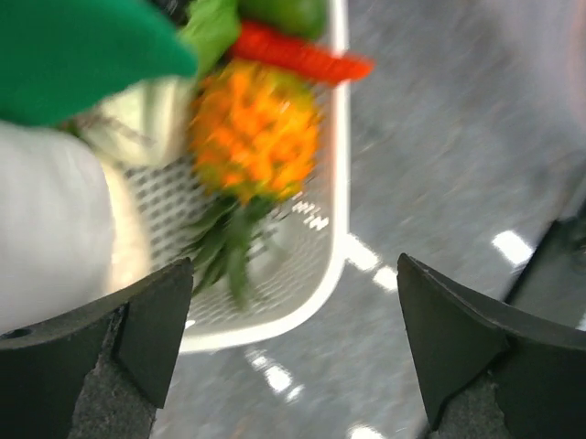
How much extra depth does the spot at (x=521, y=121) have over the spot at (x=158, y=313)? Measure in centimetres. approx. 32.1 centimetres
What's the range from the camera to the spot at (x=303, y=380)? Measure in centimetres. approx. 36.2 centimetres
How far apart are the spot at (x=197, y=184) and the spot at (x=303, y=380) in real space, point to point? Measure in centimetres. approx. 22.0 centimetres
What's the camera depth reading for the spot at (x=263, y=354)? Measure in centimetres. approx. 35.1 centimetres
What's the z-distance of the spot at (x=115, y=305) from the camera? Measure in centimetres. approx. 9.4 centimetres
